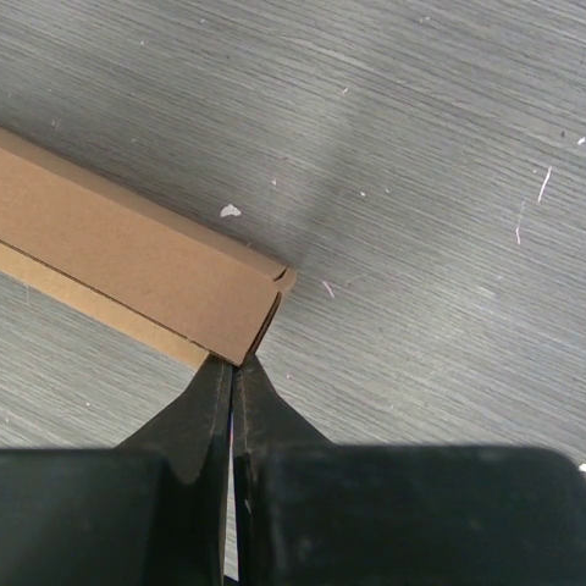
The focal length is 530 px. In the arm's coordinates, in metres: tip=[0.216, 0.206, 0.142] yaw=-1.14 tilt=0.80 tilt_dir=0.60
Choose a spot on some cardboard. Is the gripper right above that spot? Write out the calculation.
Cardboard: at (150, 274)
Spot straight below the gripper: (275, 310)
Gap right in the picture ≈ -0.019 m
Gap up in the picture ≈ 0.025 m
Picture right, in the arm's axes = (cos(yaw), sin(yaw)) = (cos(-1.14), sin(-1.14)) = (0.418, -0.909)
Picture up, in the arm's axes = (-sin(yaw), cos(yaw)) = (0.909, 0.418)
Move = gap right * picture right + gap up * picture up = -0.019 * (0.418, -0.909) + 0.025 * (0.909, 0.418) = (0.015, 0.028) m
Target = tip + move = (0.216, 0.206) + (0.015, 0.028) = (0.231, 0.234) m
Length of the move = sqrt(0.015^2 + 0.028^2) = 0.032 m
Lined up (within 0.02 m)? 0.032 >= 0.02, so no
